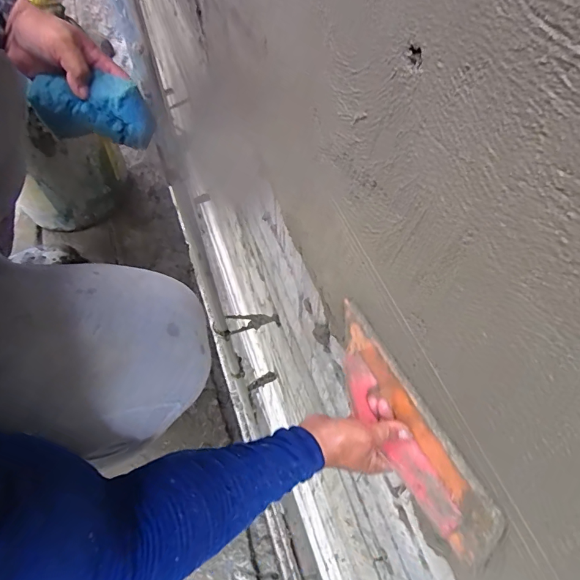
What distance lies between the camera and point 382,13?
350mm

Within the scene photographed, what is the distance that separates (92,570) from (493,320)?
0.348m

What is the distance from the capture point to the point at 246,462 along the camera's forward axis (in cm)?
44.9

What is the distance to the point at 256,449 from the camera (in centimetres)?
46.7

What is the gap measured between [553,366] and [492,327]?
0.058m

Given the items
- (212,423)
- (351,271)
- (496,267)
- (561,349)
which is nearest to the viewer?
(561,349)

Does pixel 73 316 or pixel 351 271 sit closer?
pixel 73 316

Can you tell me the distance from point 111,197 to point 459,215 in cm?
85.9

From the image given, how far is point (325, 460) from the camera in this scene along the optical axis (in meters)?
0.496

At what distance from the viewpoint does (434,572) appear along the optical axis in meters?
0.841

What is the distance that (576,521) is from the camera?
0.300 meters

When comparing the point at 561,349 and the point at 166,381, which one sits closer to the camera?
the point at 561,349

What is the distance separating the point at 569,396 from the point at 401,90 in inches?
10.63

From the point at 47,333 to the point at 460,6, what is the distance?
39.0 cm

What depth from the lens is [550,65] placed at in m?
0.218

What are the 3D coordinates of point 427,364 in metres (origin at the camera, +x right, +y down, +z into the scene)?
(0.152, 0.083, 0.461)

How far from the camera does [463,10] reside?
0.263 m

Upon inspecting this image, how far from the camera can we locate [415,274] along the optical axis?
425 millimetres

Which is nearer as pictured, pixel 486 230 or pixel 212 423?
pixel 486 230

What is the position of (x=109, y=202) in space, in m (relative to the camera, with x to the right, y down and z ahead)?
(-0.420, -0.203, 0.970)

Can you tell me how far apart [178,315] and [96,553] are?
0.201 meters

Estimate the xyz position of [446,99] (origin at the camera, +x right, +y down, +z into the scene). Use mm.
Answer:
(114, -139, 304)

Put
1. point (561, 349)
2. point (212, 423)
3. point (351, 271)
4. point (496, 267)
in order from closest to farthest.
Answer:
point (561, 349), point (496, 267), point (351, 271), point (212, 423)
